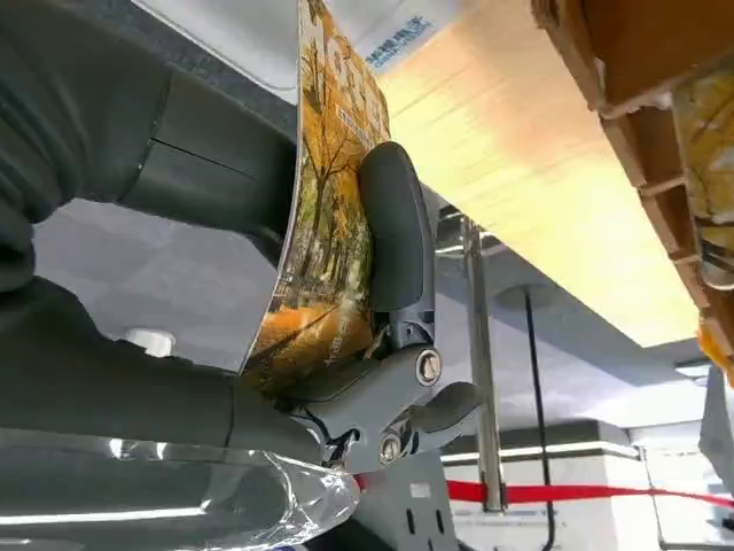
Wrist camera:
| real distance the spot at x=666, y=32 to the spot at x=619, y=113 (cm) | 2 |
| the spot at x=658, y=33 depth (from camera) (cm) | 12 |
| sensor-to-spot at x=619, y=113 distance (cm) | 12 |
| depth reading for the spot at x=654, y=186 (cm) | 13 |
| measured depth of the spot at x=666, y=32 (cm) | 12 |
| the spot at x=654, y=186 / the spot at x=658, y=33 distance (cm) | 4 |
